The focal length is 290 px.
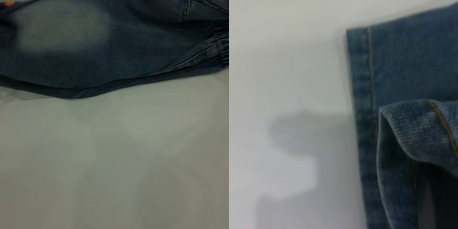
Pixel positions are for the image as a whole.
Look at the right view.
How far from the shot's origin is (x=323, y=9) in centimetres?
24.0

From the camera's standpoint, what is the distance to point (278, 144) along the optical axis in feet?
0.719

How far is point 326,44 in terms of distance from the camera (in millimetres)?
236

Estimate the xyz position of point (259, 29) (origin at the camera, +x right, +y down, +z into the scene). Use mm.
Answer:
(-67, -68, 234)

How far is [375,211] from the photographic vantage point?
0.705 ft

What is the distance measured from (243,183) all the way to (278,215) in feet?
0.112

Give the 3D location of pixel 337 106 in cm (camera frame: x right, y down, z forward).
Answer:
(-0.4, -0.6, 22.7)

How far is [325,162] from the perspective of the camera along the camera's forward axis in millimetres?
220

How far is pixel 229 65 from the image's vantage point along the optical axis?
8.94 inches

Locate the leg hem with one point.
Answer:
[429, 129]

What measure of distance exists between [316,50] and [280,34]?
0.031 m

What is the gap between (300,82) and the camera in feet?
0.750

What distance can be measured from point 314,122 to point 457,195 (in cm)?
14.0

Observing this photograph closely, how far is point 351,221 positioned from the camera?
0.214 m

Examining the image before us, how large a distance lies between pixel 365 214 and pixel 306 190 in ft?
0.152
